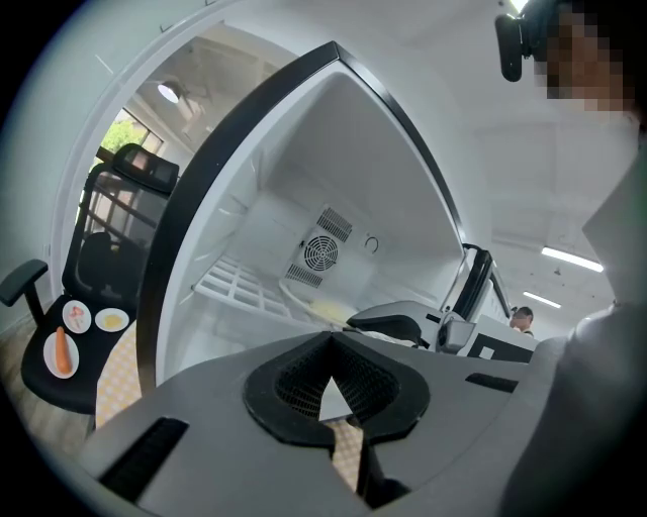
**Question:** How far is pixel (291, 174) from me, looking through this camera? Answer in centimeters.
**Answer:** 27.7 cm

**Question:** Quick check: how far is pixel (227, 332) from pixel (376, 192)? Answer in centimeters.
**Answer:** 40.1 cm

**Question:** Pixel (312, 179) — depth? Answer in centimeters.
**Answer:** 29.7 cm

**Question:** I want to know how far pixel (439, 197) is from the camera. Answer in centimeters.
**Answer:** 17.1 cm

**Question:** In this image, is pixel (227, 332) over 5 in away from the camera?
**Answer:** Yes

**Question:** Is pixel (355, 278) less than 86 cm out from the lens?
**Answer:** Yes

